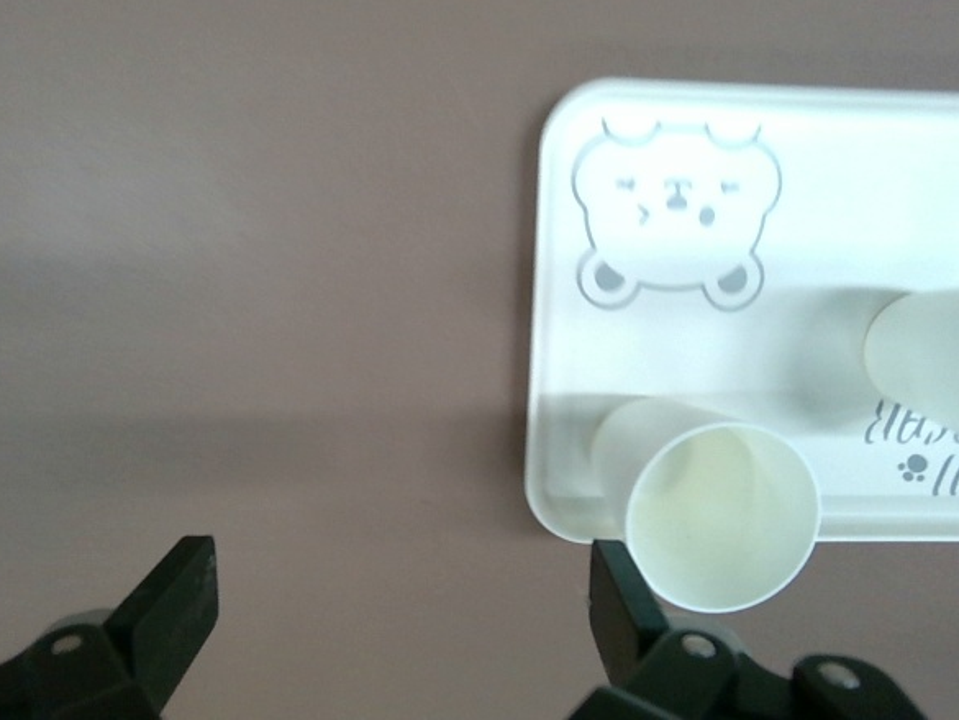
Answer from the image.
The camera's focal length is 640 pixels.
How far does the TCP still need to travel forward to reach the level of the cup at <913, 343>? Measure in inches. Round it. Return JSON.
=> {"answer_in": 5}
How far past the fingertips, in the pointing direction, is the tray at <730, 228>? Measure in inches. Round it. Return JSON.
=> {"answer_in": 6}
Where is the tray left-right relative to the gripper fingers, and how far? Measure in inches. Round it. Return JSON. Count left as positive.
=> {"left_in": -6}
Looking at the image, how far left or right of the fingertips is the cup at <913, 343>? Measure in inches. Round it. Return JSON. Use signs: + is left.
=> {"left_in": -9}
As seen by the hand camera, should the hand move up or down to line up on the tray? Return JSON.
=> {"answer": "up"}
